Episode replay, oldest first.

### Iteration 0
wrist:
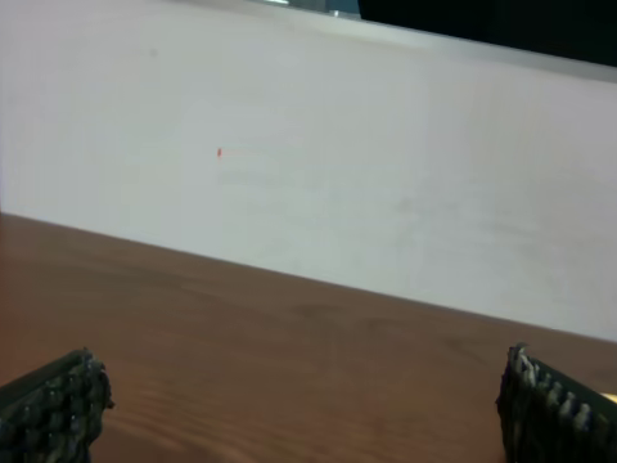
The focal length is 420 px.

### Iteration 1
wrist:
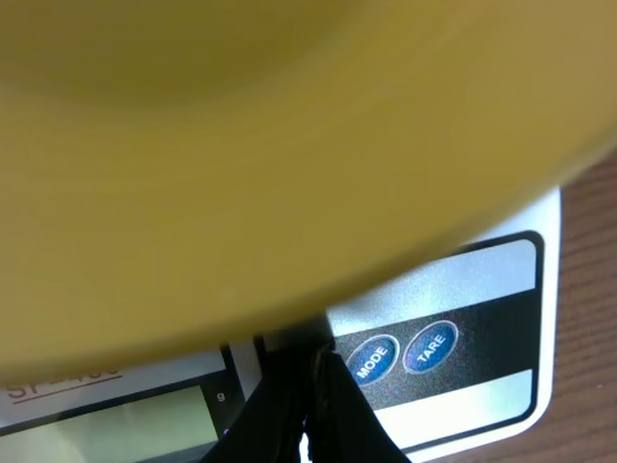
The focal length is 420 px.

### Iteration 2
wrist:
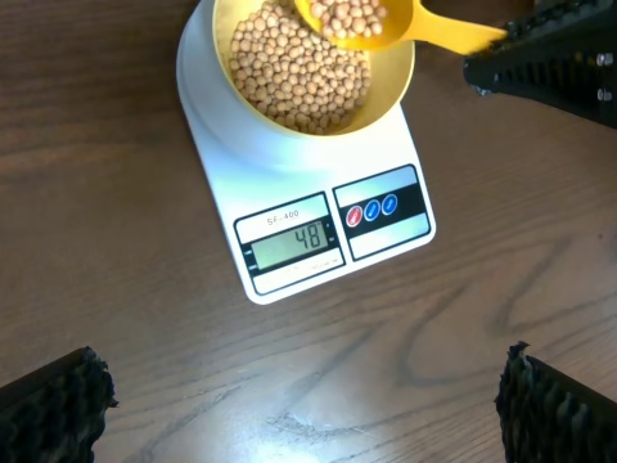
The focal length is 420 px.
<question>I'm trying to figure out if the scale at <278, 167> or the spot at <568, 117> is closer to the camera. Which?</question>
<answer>the scale at <278, 167></answer>
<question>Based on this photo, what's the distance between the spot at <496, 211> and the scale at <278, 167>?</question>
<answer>19.6 cm</answer>
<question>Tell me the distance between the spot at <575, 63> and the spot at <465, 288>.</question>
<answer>19.5 cm</answer>
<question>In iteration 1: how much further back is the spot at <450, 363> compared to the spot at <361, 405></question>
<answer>3.2 cm</answer>
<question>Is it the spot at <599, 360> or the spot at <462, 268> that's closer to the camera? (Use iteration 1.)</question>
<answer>the spot at <462, 268></answer>
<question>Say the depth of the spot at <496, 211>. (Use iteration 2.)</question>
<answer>35.0 cm</answer>
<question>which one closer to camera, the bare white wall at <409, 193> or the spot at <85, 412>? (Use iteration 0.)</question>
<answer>the spot at <85, 412></answer>
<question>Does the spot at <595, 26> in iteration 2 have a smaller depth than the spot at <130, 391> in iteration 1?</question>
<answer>no</answer>
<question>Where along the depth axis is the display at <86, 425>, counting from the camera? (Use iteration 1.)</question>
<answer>9.0 cm</answer>
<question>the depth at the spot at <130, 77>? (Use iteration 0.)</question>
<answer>58.6 cm</answer>
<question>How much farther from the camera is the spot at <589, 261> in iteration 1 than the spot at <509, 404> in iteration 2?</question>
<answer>2.6 cm</answer>
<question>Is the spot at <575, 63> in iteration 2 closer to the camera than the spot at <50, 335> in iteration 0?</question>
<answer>yes</answer>
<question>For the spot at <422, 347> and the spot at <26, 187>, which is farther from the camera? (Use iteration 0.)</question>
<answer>the spot at <26, 187></answer>
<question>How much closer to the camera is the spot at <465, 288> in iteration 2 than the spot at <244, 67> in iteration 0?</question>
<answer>22.8 cm</answer>
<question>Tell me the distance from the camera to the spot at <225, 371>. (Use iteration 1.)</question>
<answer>9.1 cm</answer>
